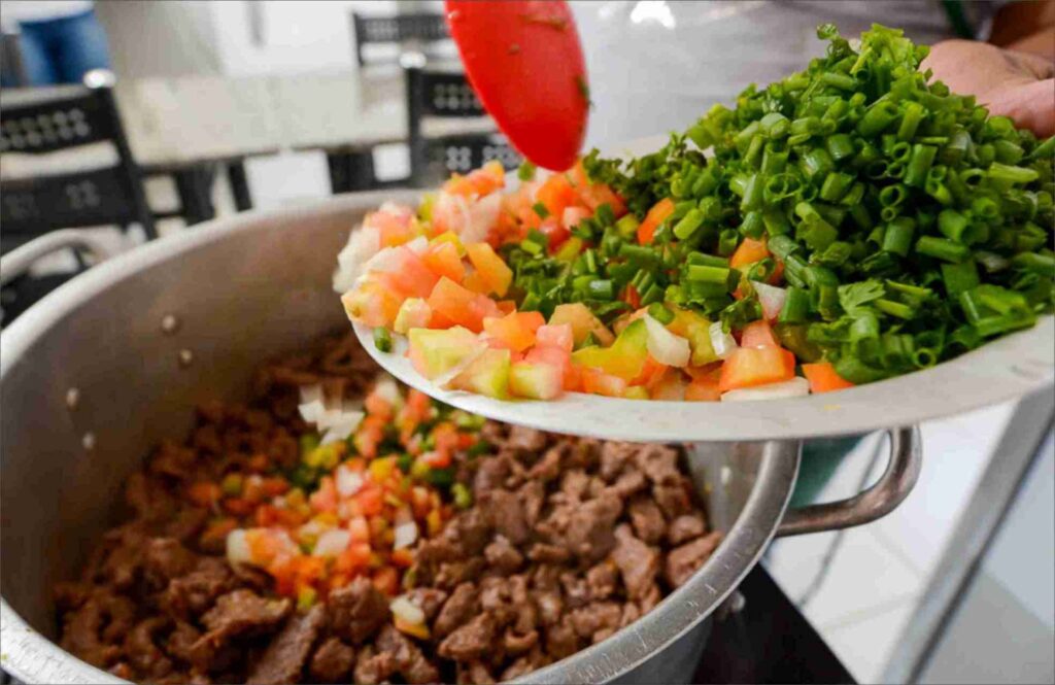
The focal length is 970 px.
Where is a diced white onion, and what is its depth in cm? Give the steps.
Position in the image: (770, 391)
Endpoints: (721, 398), (808, 385)
Size in the image = sqrt((808 - 721)^2 + (398 - 385)^2) = 88 px
True size: about 2.7 cm
Distance = focal length * true size / size in the image = 970 * 2.7 / 88 = 29.8 cm
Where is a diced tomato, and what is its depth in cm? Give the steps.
Position in the image: (462, 305)
Endpoints: (432, 293), (494, 315)
Size in the image = sqrt((494 - 432)^2 + (315 - 293)^2) = 66 px
True size: about 2.3 cm
Distance = focal length * true size / size in the image = 970 * 2.3 / 66 = 33.8 cm
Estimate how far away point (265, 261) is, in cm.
54.5
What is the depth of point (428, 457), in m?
0.509
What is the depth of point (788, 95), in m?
0.337
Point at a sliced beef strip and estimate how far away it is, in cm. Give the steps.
Position in the image: (244, 614)
Endpoints: (202, 623), (292, 607)
Size in the image = sqrt((292 - 202)^2 + (623 - 607)^2) = 91 px
True size: about 3.9 cm
Distance = focal length * true size / size in the image = 970 * 3.9 / 91 = 41.6 cm
